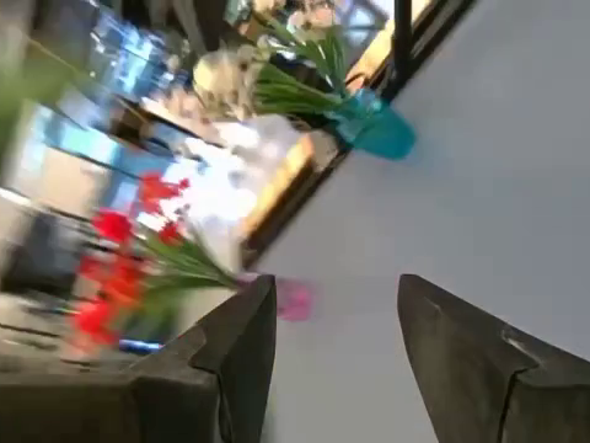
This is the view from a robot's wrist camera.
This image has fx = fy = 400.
- Tell me the distance from the viewpoint to the teal vase @ x=376, y=129. Round it. Don't use digits.
- fifty-two centimetres
- Range to the surface at x=460, y=68? Round it. Don't use digits.
- fifty-three centimetres
- Give the depth of the surface at x=173, y=300 relative to the camera. Round it. Don't use digits.
- fifty-five centimetres
